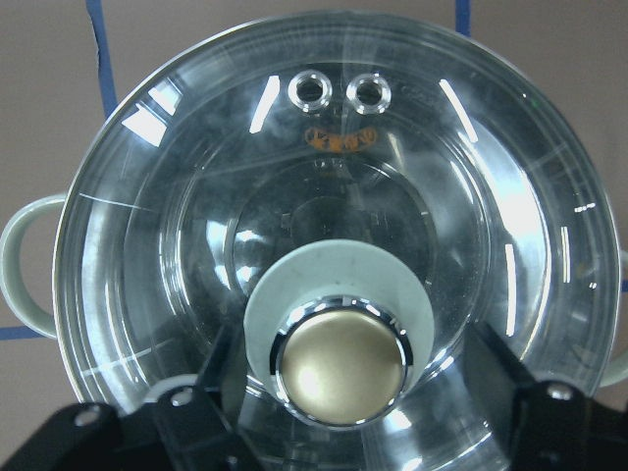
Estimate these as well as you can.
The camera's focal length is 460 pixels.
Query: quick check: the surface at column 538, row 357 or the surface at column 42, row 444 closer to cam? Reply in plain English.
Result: For the surface at column 538, row 357 versus the surface at column 42, row 444, closer to the camera is the surface at column 42, row 444.
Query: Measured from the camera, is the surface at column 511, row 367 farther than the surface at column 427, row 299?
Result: No
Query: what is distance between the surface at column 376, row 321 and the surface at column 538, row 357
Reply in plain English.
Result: The direct distance between the surface at column 376, row 321 and the surface at column 538, row 357 works out to 12.1 cm.
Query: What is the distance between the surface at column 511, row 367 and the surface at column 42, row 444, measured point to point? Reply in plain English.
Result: The distance of the surface at column 511, row 367 from the surface at column 42, row 444 is about 10.9 cm.
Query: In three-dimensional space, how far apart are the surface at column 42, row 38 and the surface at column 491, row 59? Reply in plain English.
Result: From the surface at column 42, row 38 to the surface at column 491, row 59 it is 28.9 cm.
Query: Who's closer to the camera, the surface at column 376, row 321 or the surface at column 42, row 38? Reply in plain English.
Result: Comparing the surface at column 376, row 321 and the surface at column 42, row 38, the smaller distance from the camera belongs to the surface at column 376, row 321.
